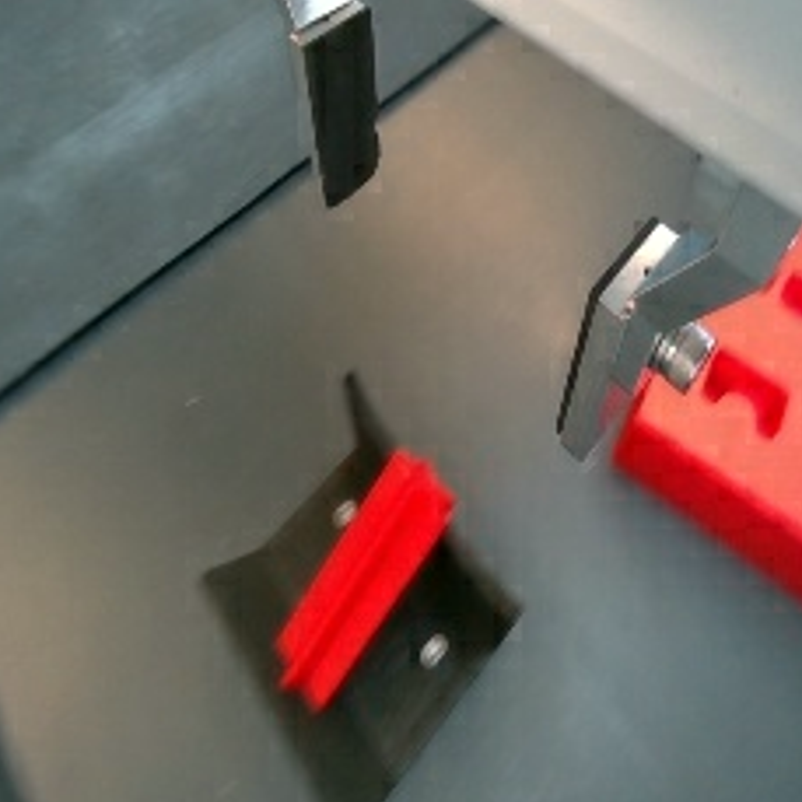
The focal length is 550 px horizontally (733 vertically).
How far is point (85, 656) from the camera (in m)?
0.295
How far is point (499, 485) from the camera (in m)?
0.334
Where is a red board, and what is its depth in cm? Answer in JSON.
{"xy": [408, 513], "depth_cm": 24.5}
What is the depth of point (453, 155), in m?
0.425
